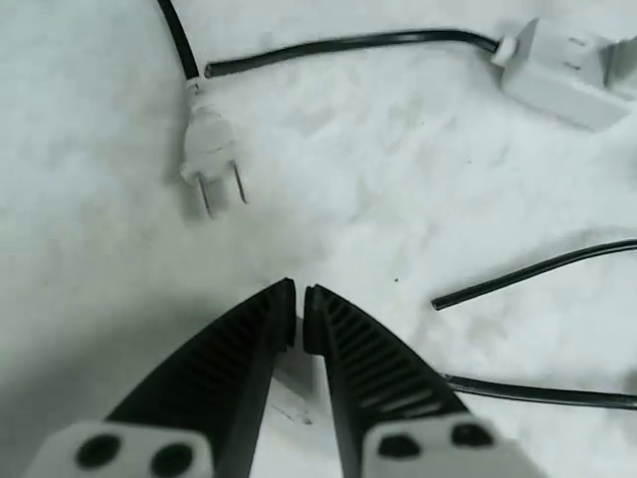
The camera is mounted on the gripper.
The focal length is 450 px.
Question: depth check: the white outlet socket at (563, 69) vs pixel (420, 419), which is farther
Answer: The white outlet socket at (563, 69).

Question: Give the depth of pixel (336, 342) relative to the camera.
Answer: 11 centimetres.

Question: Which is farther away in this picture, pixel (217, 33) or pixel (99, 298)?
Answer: Pixel (217, 33).

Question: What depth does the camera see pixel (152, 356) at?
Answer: 15 centimetres.

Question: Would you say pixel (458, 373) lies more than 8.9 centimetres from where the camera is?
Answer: Yes.

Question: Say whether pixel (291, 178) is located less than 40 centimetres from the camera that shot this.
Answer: Yes.

